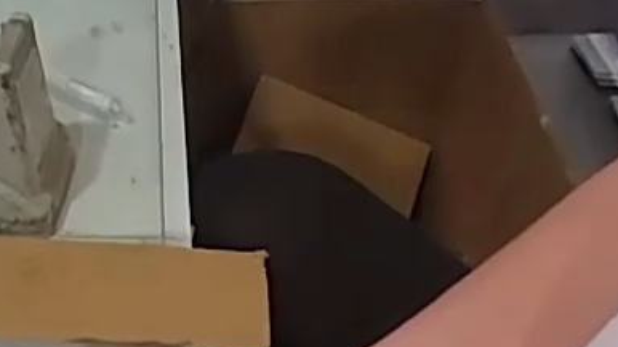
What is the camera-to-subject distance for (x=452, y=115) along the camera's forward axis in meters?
1.158

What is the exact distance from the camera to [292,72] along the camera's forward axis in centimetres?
109.5

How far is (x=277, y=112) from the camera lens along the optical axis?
1.113 m

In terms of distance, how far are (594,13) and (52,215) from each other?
3.124ft

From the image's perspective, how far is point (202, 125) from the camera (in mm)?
1114

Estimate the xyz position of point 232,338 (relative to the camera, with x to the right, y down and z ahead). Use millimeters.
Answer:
(-35, 75, 428)

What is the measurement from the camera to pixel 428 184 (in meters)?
1.212

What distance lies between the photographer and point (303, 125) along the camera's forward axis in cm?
112.7

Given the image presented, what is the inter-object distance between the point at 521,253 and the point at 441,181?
77.6cm

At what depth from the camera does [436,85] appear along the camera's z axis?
1127 mm

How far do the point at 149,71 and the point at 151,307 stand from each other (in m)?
0.183

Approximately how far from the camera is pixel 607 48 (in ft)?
3.911

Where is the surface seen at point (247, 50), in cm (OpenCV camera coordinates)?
(-7.0, -13.9, 105.4)

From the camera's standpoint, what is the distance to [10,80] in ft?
1.312

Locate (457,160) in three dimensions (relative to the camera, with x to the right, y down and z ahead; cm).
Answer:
(18.1, -1.6, 119.4)
